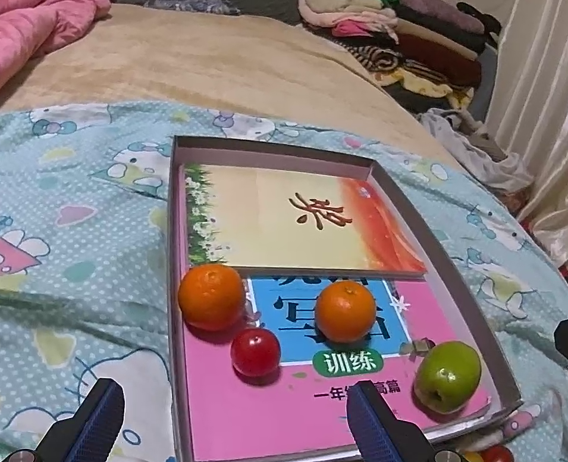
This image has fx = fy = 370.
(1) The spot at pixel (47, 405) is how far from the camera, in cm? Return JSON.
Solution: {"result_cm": 14.9}
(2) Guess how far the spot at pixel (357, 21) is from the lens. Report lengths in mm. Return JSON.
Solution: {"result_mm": 1407}
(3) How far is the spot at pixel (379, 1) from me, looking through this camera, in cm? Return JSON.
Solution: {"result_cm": 141.4}
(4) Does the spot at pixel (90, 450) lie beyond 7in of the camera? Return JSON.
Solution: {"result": false}
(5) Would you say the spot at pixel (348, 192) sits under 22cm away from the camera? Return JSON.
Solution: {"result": false}
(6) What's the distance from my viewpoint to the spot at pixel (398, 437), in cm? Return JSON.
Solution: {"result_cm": 7.9}
